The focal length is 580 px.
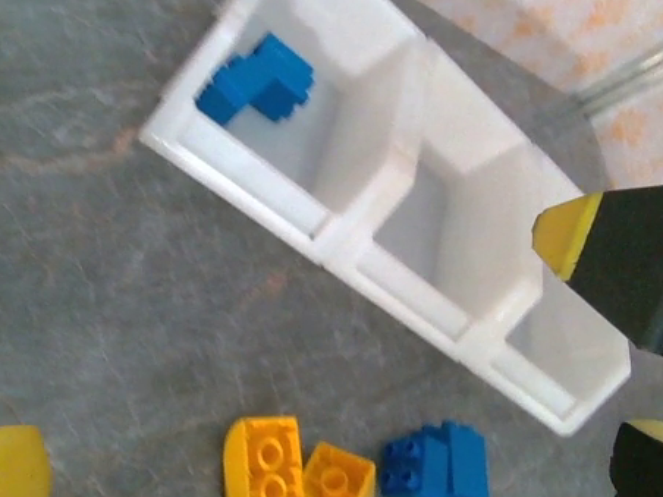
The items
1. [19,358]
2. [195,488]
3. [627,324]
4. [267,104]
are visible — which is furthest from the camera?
[267,104]

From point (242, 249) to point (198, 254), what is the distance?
29 millimetres

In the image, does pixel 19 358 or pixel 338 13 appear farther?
pixel 338 13

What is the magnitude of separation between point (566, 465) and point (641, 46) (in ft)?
1.924

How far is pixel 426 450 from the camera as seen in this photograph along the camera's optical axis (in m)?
0.320

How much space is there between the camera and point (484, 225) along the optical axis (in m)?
0.422

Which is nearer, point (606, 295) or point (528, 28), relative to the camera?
point (606, 295)

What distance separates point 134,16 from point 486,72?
0.430 meters

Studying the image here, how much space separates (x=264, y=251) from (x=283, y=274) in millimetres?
18

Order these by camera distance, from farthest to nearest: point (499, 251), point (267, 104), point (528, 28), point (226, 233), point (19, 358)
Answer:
point (528, 28)
point (499, 251)
point (267, 104)
point (226, 233)
point (19, 358)

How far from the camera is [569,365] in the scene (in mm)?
440

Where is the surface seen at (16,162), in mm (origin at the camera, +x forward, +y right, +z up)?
(260, -145, 40)

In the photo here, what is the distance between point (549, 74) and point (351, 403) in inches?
24.06

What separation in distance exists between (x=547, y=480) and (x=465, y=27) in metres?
0.509

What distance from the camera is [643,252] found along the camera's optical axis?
195 mm

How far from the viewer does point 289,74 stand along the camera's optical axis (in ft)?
1.178

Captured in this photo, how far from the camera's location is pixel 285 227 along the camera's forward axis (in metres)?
0.311

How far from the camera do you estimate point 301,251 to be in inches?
12.71

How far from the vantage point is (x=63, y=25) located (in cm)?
30.3

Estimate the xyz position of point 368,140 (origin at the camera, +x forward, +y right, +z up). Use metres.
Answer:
(0.350, 0.023, 0.066)

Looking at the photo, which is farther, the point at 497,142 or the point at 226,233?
the point at 497,142

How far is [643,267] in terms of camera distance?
194 millimetres

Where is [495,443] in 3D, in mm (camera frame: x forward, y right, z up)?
(413, 116, -138)
